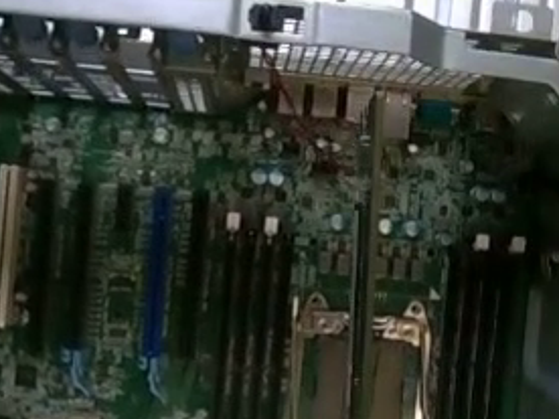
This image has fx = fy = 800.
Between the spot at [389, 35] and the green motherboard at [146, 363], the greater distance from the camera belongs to the green motherboard at [146, 363].
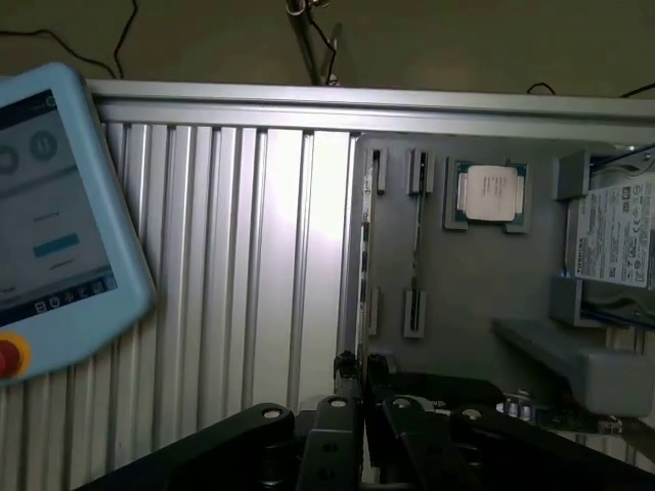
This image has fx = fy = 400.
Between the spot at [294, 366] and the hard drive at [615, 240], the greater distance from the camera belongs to the spot at [294, 366].
